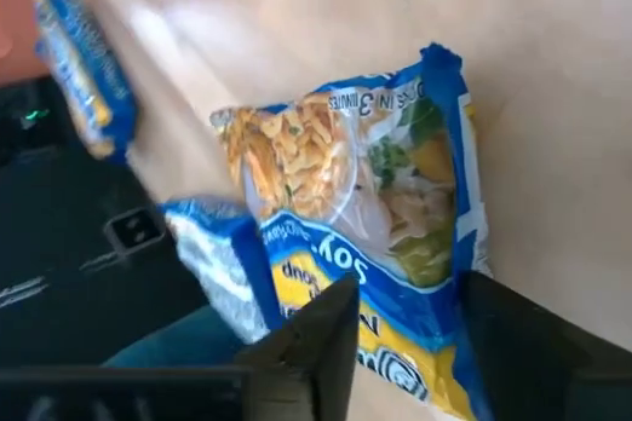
I need to point straight at the blue-and-yellow packet @ (351, 159). How much left/right, how much up/down? Just 16 millimetres to the left and 34 millimetres up.
If the end effector travels 600 millimetres straight along where it's pointed, does it stop short of the blue noodle packet @ (72, 47)? Yes or no? No
Homework: given the wrist camera view, must the robot's hand move up or down to point directly at the blue noodle packet @ (72, 47)? Camera frame says up.
